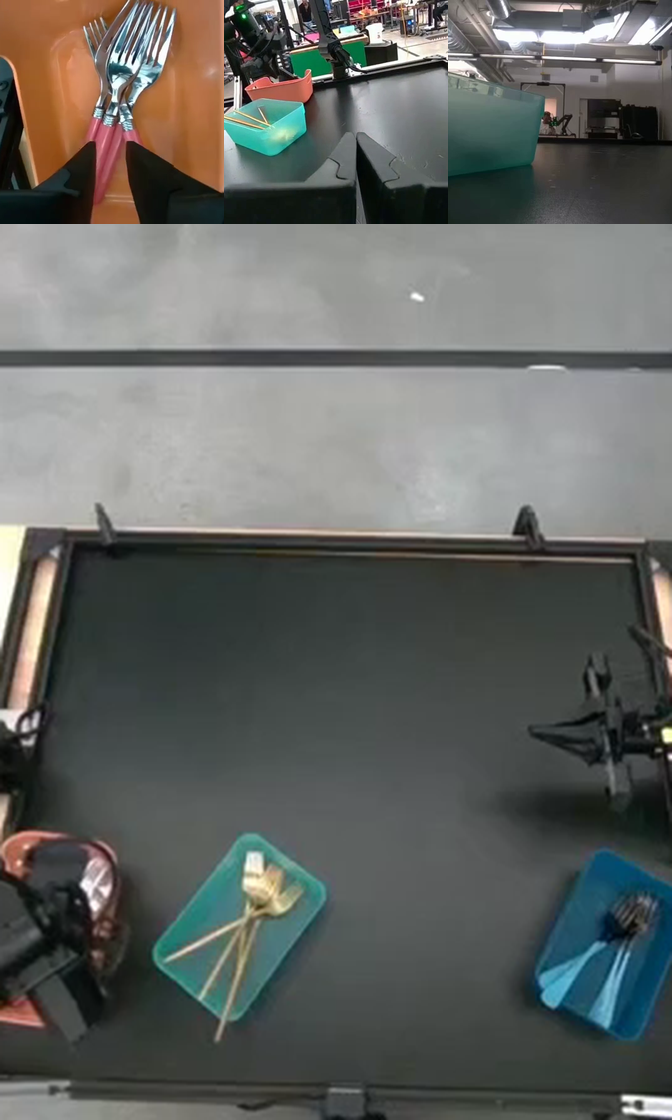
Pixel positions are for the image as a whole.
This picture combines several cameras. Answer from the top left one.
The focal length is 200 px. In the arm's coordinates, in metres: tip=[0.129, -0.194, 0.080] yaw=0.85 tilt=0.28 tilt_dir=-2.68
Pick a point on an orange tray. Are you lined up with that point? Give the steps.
Orange tray: at (46, 75)
Spot straight below the gripper: (123, 118)
Error right in the picture ≈ -0.076 m
Error up in the picture ≈ 0.035 m
Picture right, in the arm's axes = (cos(yaw), sin(yaw)) = (cos(0.85), sin(0.85)) = (0.660, 0.751)
Picture up, in the arm's axes = (-sin(yaw), cos(yaw)) = (-0.751, 0.660)
Move = error right × picture right + error up × picture up = -0.076 × (0.660, 0.751) + 0.035 × (-0.751, 0.660) = (-0.076, -0.034) m
Target = tip + move = (0.129, -0.194) + (-0.076, -0.034) = (0.053, -0.228) m
Length of the move = √((-0.076)² + (-0.034)²) = 0.083 m
Lined up (within 0.02 m)? 0.083 ≥ 0.02, so no
